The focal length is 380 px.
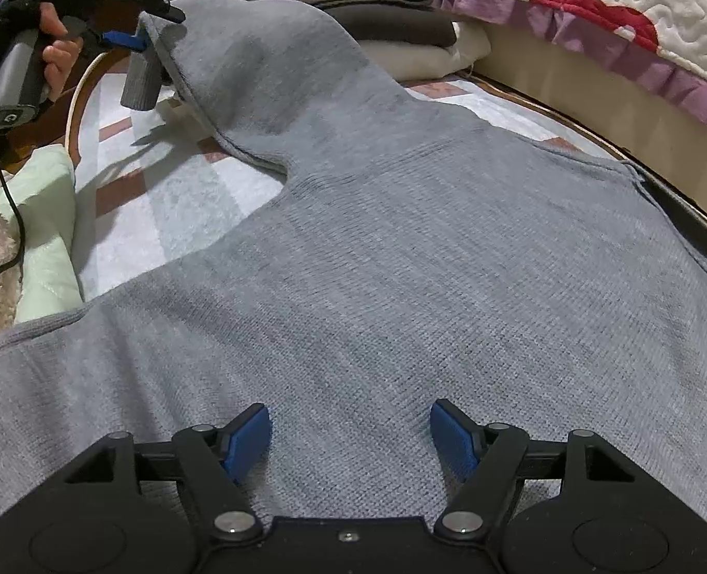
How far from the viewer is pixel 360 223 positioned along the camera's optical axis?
0.763 feet

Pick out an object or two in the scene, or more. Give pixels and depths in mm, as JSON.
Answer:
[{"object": "grey hoodie", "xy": [403, 275], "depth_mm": 203}, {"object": "checked mat", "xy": [156, 208], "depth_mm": 285}]

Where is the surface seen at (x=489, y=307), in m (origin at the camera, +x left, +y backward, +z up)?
(-0.067, -0.183, -0.009)

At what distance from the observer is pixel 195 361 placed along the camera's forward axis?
170mm

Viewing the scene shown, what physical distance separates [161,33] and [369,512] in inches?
16.99

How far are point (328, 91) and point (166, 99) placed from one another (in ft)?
1.084

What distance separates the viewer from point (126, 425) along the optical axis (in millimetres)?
138

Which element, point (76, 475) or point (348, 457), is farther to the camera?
point (348, 457)

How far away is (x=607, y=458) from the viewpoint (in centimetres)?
6.9

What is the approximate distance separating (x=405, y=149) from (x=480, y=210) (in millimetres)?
94

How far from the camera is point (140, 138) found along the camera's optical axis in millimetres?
406

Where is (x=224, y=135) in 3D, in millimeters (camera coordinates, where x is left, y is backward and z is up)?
(124, -339, 149)

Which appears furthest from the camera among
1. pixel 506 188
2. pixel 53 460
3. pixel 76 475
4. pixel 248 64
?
pixel 248 64

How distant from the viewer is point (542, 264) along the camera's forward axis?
192 mm

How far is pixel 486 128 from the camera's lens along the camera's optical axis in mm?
319

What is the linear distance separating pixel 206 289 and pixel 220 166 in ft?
0.559

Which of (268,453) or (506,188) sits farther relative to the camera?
(506,188)

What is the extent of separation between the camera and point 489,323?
7.01 inches
